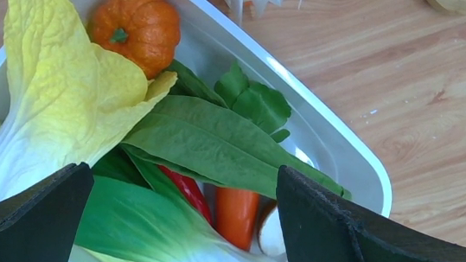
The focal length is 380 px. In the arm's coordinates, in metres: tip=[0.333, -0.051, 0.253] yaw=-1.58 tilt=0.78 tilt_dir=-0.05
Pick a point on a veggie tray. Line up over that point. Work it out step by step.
Veggie tray: pixel (128, 86)
Where the gripper would land: (170, 126)
Gap right in the picture ≈ -0.031 m
Gap up in the picture ≈ 0.034 m
Picture right, in the arm's axes = (cos(yaw), sin(yaw)) = (cos(-1.58), sin(-1.58)) = (-0.009, -1.000)
Picture up, in the arm's axes = (-sin(yaw), cos(yaw)) = (1.000, -0.009)
Move = gap right * picture right + gap up * picture up = -0.031 * (-0.009, -1.000) + 0.034 * (1.000, -0.009) = (0.034, 0.031) m
New position = tip + move = (0.333, -0.051) + (0.034, 0.031) = (0.367, -0.020) m
Length of the move = sqrt(0.034^2 + 0.031^2) = 0.046 m
Lined up before the move (within 0.02 m)? 0.046 >= 0.02, so no
